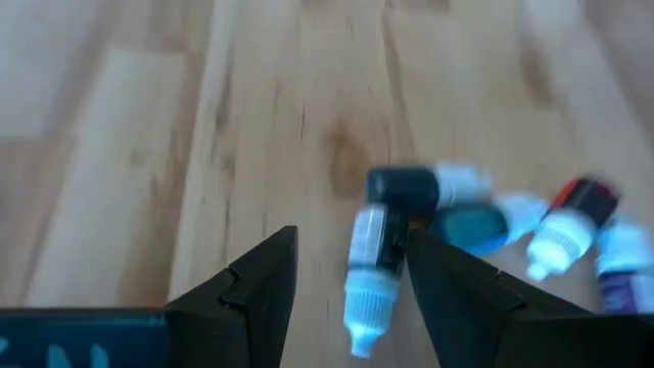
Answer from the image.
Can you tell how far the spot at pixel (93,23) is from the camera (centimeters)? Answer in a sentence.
Along the camera's viewing axis, the spot at pixel (93,23) is 17.7 centimeters out.
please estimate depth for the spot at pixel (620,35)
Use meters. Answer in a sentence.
Along the camera's viewing axis, the spot at pixel (620,35) is 0.240 meters out.
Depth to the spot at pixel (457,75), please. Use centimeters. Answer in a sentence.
Looking through the camera, the spot at pixel (457,75) is about 19.5 centimeters away.
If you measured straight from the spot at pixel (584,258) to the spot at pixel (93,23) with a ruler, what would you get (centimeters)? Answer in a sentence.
The spot at pixel (93,23) lies at a distance from the spot at pixel (584,258) of about 27.4 centimeters.
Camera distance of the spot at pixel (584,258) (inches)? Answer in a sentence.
Measured from the camera, the spot at pixel (584,258) is 5.9 inches away.
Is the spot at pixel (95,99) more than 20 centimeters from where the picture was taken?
No
